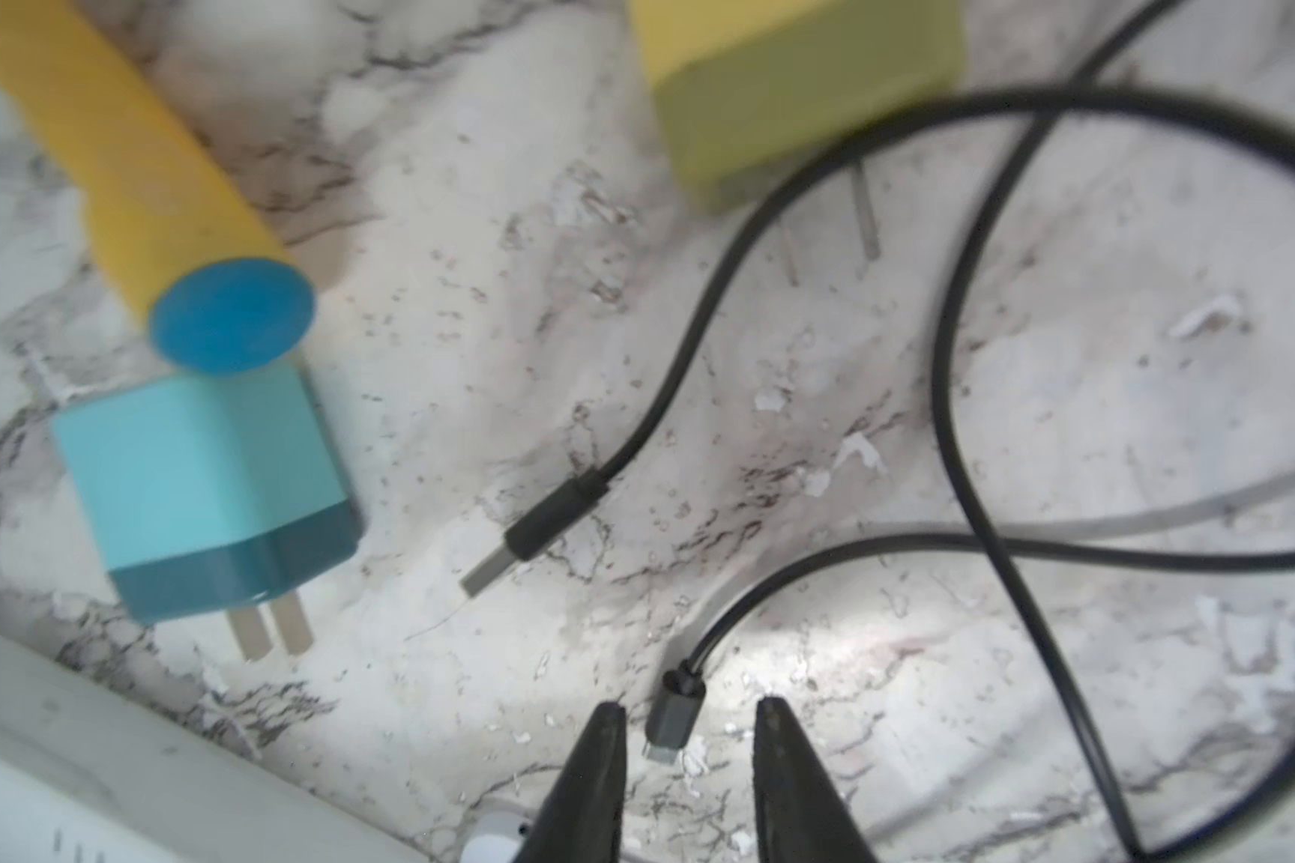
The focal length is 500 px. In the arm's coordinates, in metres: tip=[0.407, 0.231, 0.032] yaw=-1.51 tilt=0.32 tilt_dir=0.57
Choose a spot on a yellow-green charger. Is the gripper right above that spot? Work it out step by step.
Yellow-green charger: pixel (794, 86)
Spot straight below the gripper: (693, 666)
Gap right in the picture ≈ 0.015 m
Gap up in the picture ≈ 0.099 m
Picture right, in the arm's axes = (cos(yaw), sin(yaw)) = (cos(-1.51), sin(-1.51)) = (0.061, -0.998)
Picture up, in the arm's axes = (-sin(yaw), cos(yaw)) = (0.998, 0.061)
Move = gap right × picture right + gap up × picture up = 0.015 × (0.061, -0.998) + 0.099 × (0.998, 0.061) = (0.100, -0.009) m
Goal = tip + move = (0.407, 0.231) + (0.100, -0.009) = (0.507, 0.222) m
Distance to move = √(0.100² + (-0.009)²) = 0.100 m
Lined up (within 0.02 m)? 0.100 ≥ 0.02, so no
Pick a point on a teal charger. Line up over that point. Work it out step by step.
Teal charger: pixel (203, 483)
Spot straight below the gripper: (693, 666)
Gap right in the picture ≈ -0.093 m
Gap up in the picture ≈ 0.042 m
Picture right, in the arm's axes = (cos(yaw), sin(yaw)) = (cos(-1.51), sin(-1.51)) = (0.061, -0.998)
Picture up, in the arm's axes = (-sin(yaw), cos(yaw)) = (0.998, 0.061)
Move = gap right × picture right + gap up × picture up = -0.093 × (0.061, -0.998) + 0.042 × (0.998, 0.061) = (0.036, 0.095) m
Goal = tip + move = (0.407, 0.231) + (0.036, 0.095) = (0.443, 0.326) m
Distance to move = √(0.036² + 0.095²) = 0.102 m
Lined up before the move (within 0.02 m)? 0.102 ≥ 0.02, so no
